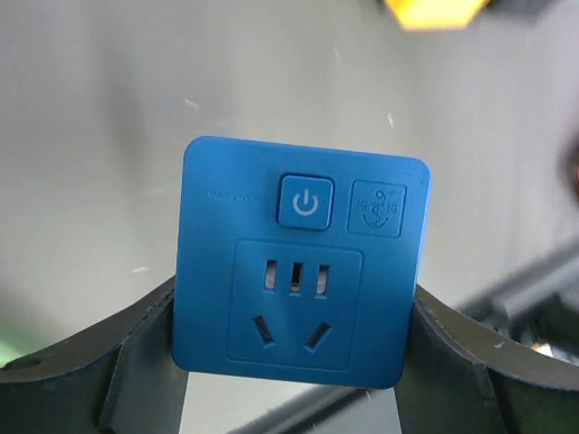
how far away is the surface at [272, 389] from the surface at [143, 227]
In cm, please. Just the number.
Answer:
16.1
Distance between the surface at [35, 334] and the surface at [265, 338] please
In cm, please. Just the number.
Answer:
16.3
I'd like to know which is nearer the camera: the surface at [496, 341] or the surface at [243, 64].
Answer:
surface at [496, 341]
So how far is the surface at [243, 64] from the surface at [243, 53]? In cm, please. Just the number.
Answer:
0.6
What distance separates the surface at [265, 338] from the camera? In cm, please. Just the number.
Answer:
10.8
